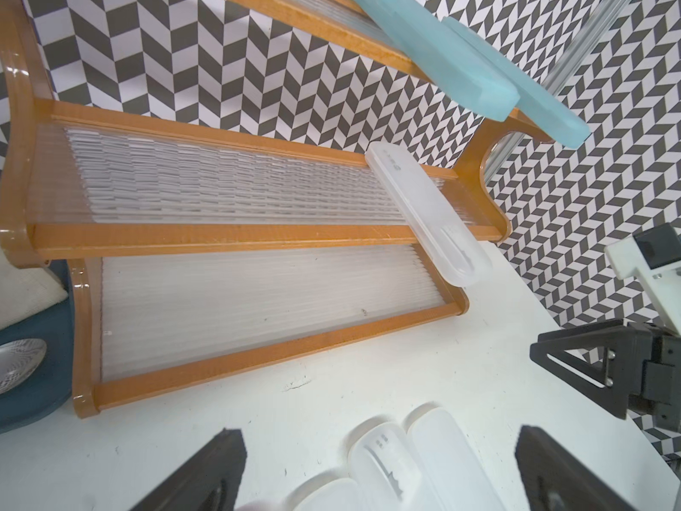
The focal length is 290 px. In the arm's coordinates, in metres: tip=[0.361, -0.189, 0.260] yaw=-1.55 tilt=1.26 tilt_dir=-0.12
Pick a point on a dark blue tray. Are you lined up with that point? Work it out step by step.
Dark blue tray: at (28, 402)
Going straight down, the gripper lands: below the picture
Error right in the picture ≈ -0.198 m
Error up in the picture ≈ 0.061 m
Picture right, in the arm's axes = (cos(yaw), sin(yaw)) = (cos(-1.55), sin(-1.55)) = (0.021, -1.000)
Picture up, in the arm's axes = (-sin(yaw), cos(yaw)) = (1.000, 0.021)
Move = error right × picture right + error up × picture up = -0.198 × (0.021, -1.000) + 0.061 × (1.000, 0.021) = (0.057, 0.199) m
Goal = tip + move = (0.361, -0.189) + (0.057, 0.199) = (0.418, 0.010) m
Length of the move = √(0.057² + 0.199²) = 0.207 m
Lined up (within 0.02 m)? 0.207 ≥ 0.02, so no
